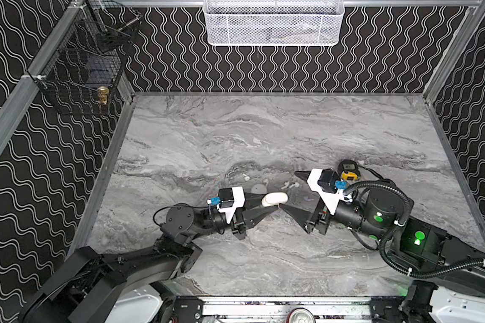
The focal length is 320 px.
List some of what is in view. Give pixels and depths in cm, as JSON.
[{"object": "yellow black tape measure", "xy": [349, 170], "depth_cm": 99.7}, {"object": "brass object in basket", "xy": [102, 91], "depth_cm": 83.9}]
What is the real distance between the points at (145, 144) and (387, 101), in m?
0.906
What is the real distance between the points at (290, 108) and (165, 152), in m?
0.481
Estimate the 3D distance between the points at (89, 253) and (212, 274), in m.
0.420
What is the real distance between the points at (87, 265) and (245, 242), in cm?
48.0
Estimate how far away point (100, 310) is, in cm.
42.8
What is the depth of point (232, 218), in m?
0.643
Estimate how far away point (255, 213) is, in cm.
65.6
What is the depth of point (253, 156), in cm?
105.5
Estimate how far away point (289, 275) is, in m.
0.823
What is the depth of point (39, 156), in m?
0.780
